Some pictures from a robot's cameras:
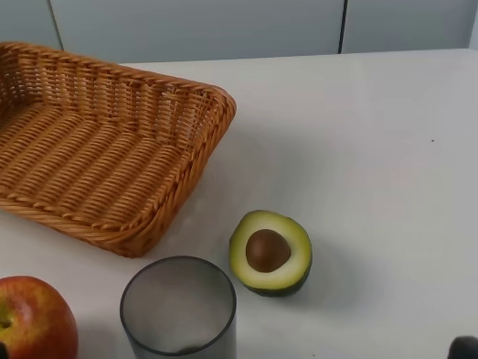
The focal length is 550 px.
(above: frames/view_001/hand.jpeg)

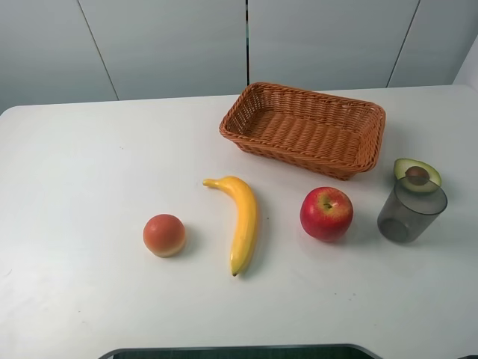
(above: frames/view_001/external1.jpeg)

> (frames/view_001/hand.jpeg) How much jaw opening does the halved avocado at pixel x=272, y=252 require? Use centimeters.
6.9 cm
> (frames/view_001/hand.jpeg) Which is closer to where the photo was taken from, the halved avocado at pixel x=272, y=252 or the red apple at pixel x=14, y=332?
The red apple
